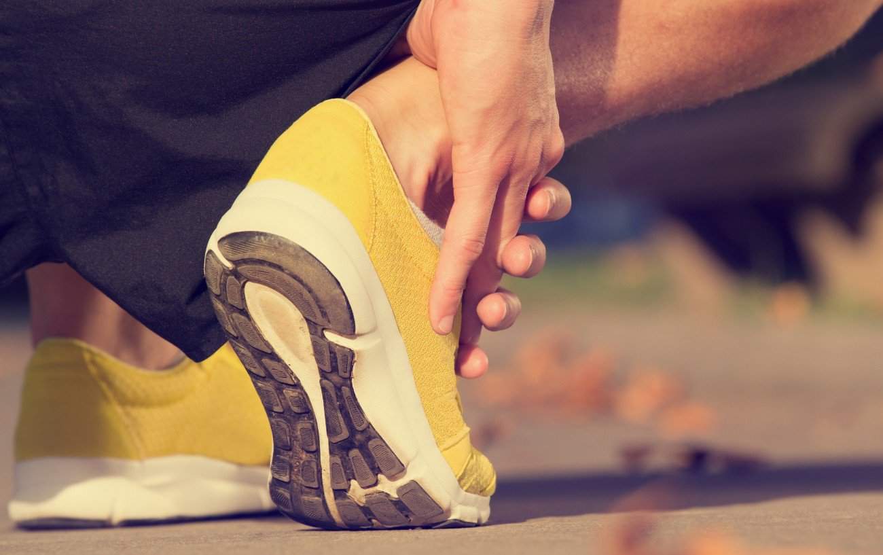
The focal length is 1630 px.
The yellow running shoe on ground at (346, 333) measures 3.7 inches across.
